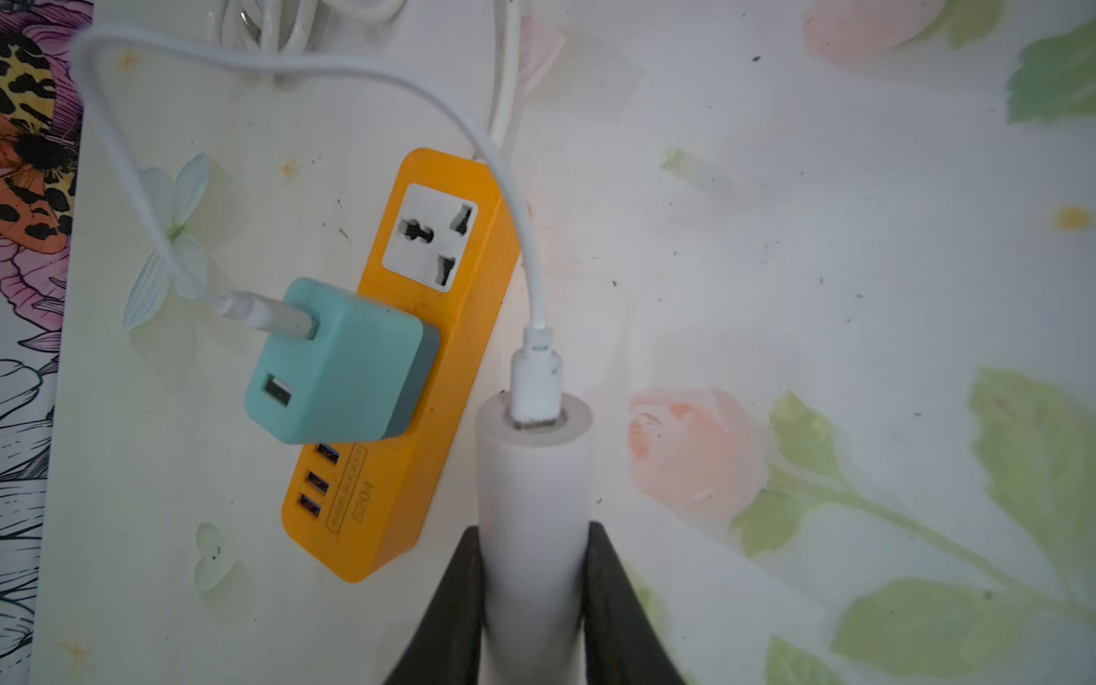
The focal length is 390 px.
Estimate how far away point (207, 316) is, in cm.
23.6
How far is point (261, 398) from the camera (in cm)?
10.6
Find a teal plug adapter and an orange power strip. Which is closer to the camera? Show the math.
Teal plug adapter: pixel (337, 386), depth ≈ 10.9 cm
Orange power strip: pixel (359, 495), depth ≈ 15.1 cm
Depths: 10.9 < 15.1
Closer: teal plug adapter
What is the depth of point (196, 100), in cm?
25.8
